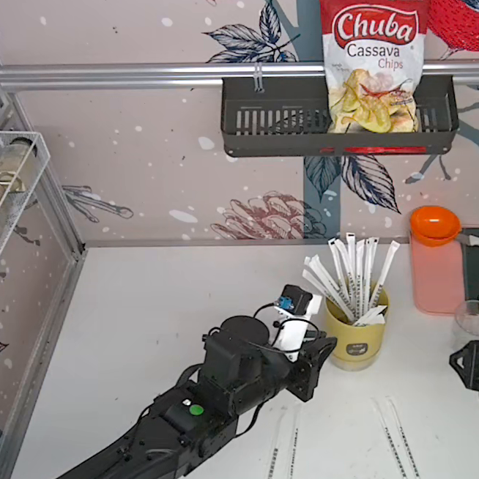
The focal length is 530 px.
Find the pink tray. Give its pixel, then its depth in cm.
(438, 273), 116.4 cm
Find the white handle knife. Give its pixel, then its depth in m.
(473, 239), 1.217 m
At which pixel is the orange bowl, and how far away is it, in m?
(430, 225), 1.214 m
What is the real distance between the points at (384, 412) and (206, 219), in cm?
60.1
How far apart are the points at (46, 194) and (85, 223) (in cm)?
11.9
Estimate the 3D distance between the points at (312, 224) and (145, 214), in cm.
38.6
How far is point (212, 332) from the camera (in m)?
0.582
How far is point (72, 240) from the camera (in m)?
1.236
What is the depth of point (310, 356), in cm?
68.1
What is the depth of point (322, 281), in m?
0.913
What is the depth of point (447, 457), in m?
0.904
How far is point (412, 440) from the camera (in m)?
0.926
